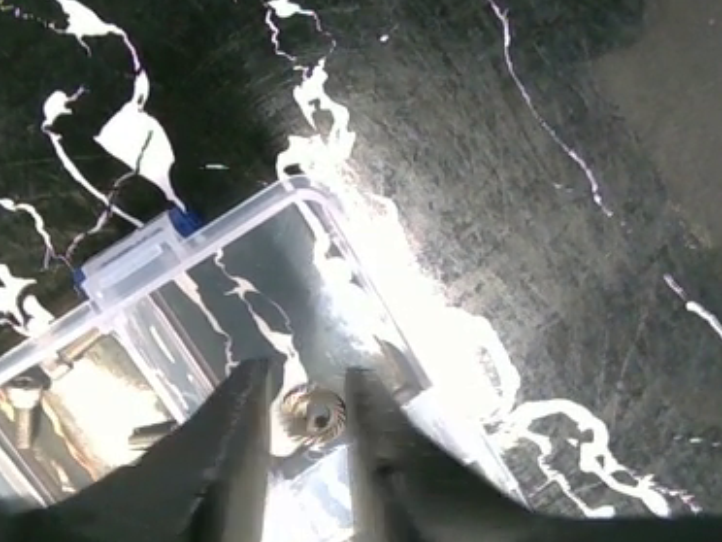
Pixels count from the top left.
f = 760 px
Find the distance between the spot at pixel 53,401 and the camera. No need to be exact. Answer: approx. 7 inches
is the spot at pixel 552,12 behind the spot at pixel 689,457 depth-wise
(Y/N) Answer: N
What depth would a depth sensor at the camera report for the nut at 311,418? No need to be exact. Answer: approx. 7 inches
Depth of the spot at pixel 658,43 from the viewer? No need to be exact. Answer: approx. 7 inches
